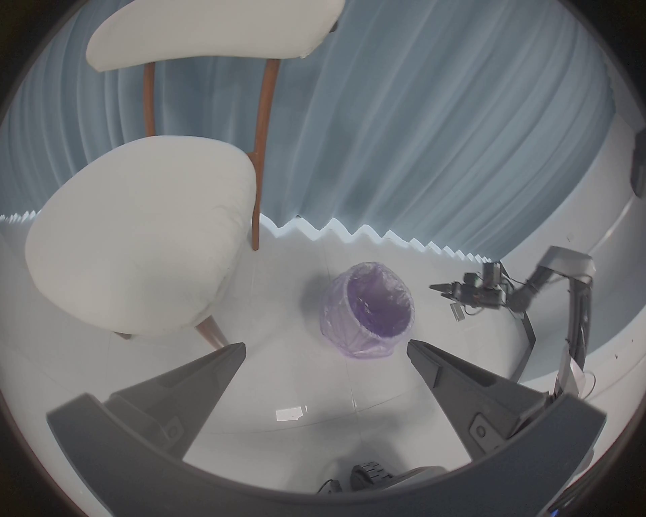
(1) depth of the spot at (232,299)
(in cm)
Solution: It's roughly 54.7 centimeters from the lens.
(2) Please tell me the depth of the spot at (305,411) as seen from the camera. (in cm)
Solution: Depth: 41.2 centimeters.
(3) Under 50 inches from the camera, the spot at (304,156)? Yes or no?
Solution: yes
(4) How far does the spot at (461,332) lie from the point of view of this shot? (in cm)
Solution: The camera is 80.4 centimeters from the spot at (461,332).
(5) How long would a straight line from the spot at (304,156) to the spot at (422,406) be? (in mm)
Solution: Straight line: 1050 millimeters.
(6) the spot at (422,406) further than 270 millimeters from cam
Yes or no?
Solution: yes
